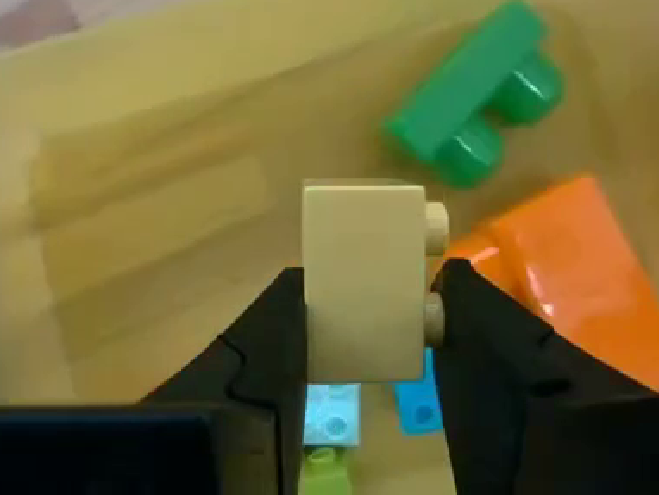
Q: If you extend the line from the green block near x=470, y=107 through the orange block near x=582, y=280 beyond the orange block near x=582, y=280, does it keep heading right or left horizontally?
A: right
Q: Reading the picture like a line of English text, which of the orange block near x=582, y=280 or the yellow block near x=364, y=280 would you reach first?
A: the yellow block
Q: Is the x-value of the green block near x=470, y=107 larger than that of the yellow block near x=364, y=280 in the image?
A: yes
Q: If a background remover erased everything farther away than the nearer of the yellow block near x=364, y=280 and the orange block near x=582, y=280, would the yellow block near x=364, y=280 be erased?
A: no
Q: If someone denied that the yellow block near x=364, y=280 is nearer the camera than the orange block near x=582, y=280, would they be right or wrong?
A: wrong
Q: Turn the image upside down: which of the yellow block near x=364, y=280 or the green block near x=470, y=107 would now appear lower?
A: the green block
